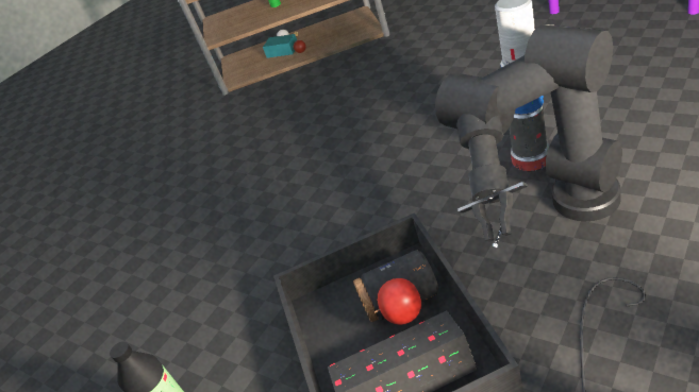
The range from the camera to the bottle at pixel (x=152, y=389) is 100.2 centimetres.
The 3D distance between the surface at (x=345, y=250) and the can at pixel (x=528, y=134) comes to 44.7 centimetres.
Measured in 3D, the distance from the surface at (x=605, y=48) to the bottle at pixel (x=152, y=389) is 90.3 centimetres.
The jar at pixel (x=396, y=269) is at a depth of 108.7 centimetres.
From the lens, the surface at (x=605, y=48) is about 95.3 centimetres away.
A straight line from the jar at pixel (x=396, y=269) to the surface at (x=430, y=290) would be 7.1 centimetres long.
